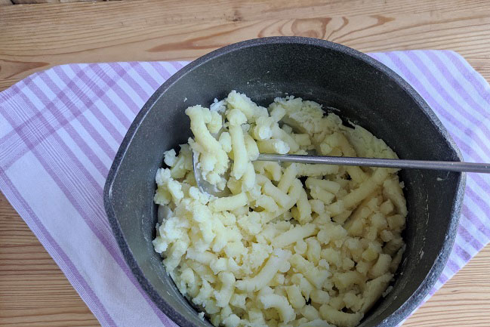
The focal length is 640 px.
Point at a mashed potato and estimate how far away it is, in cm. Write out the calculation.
Position in the image: (280, 222)
Edge pixels: (187, 113), (368, 308)
Apparent size = √((368 − 187)² + (308 − 113)²) = 266 px
True size ≈ 14.3 cm
Distance from the camera = focal length × true size ÷ apparent size = 640 × 14.3 ÷ 266 = 34.4 cm
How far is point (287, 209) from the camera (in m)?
0.353
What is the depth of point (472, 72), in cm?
41.9
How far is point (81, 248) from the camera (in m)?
0.384
